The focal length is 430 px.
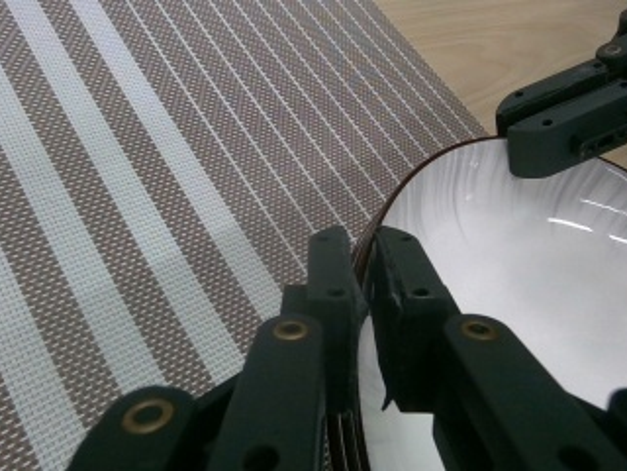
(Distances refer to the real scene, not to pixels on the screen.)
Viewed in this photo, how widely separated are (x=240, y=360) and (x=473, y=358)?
0.086 m

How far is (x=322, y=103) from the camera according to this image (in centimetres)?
20.0

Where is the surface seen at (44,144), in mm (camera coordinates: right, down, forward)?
(-93, -31, 146)

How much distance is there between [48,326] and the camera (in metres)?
0.120

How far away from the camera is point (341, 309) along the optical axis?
7.6cm

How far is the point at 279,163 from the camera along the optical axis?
6.86 inches

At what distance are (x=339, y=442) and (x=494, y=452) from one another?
0.032 meters

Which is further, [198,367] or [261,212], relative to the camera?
[261,212]

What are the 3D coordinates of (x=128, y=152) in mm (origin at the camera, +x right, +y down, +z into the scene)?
(-68, -30, 155)

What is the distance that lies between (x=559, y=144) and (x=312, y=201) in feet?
0.296

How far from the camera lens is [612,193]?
168 mm

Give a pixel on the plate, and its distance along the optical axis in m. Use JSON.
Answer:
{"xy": [573, 295], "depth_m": 0.179}

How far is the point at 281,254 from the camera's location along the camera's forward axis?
154 millimetres

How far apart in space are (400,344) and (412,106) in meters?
0.172

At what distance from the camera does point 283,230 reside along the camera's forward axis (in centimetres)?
15.9

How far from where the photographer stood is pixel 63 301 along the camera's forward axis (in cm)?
12.5

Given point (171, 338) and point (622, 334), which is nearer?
point (171, 338)

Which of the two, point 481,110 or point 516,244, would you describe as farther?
point 481,110

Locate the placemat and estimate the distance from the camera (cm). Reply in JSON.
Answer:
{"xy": [102, 197], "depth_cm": 14.4}
